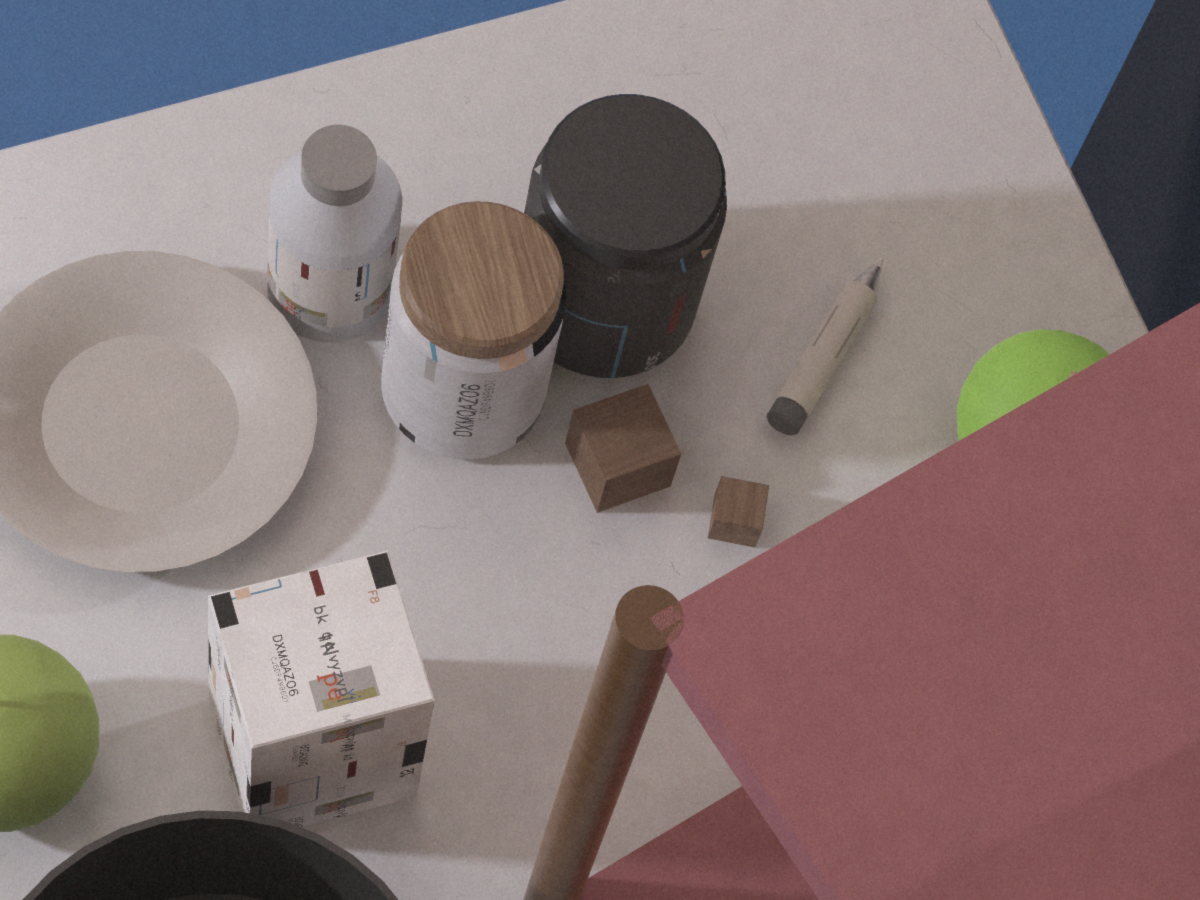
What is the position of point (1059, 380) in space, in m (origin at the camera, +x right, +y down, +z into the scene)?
(0.189, -0.029, 1.287)

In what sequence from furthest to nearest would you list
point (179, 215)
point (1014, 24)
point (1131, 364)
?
point (1014, 24), point (179, 215), point (1131, 364)

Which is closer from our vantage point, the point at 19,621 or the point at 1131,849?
the point at 1131,849

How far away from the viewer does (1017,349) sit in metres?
1.300

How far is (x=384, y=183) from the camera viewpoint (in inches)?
49.83

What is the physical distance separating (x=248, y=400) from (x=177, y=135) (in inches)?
5.29

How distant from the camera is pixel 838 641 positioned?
3.116 feet

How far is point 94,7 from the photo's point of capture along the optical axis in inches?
83.61

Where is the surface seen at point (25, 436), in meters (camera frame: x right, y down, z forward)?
(-0.237, -0.006, 1.294)

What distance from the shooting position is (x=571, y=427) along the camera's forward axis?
1.309 metres

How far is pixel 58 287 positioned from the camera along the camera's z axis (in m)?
1.313

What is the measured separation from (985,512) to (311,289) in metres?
0.408

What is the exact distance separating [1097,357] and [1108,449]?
318 millimetres

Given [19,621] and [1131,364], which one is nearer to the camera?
[1131,364]

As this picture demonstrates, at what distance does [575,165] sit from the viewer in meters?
1.253

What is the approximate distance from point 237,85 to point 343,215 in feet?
2.897

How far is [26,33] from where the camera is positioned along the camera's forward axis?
2.110 m

